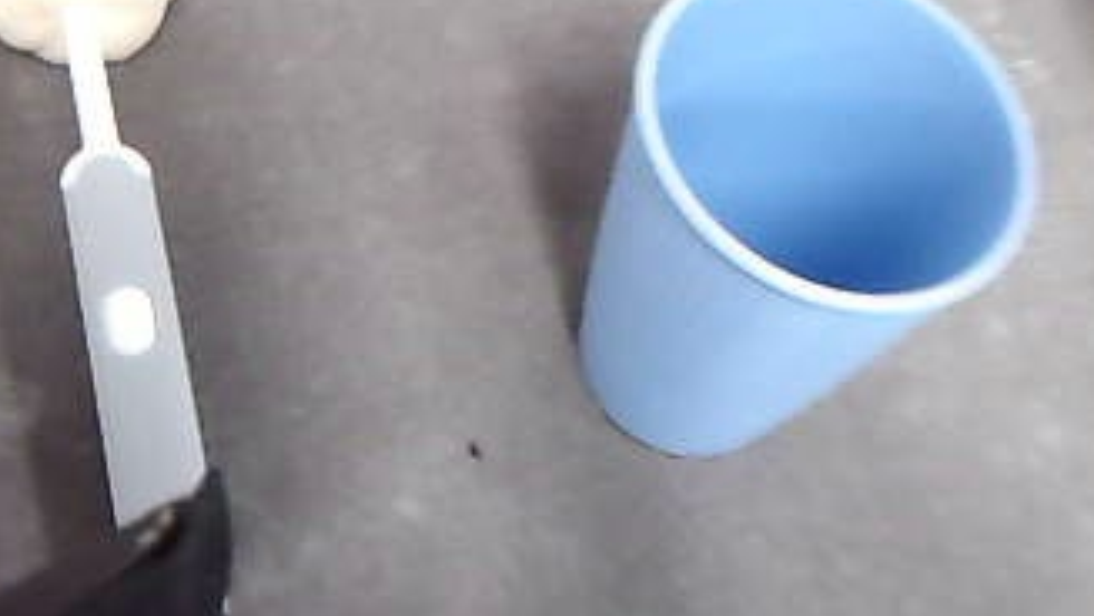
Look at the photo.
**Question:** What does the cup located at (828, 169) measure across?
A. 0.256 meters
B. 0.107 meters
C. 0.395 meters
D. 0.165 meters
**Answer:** B. 0.107 meters

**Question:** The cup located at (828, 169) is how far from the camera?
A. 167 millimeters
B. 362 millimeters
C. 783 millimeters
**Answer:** B. 362 millimeters

